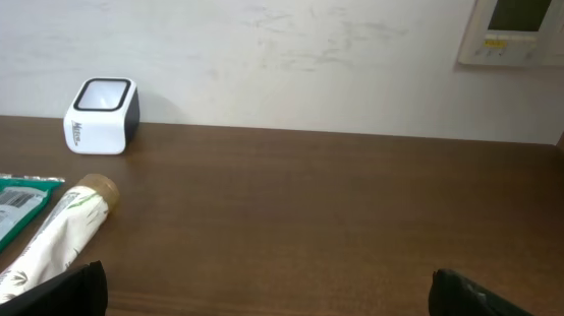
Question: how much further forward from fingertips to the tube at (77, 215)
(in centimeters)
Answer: 19.8cm

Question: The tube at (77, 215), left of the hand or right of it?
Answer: left

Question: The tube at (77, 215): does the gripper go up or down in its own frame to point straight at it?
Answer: down

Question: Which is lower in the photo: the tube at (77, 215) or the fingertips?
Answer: the fingertips

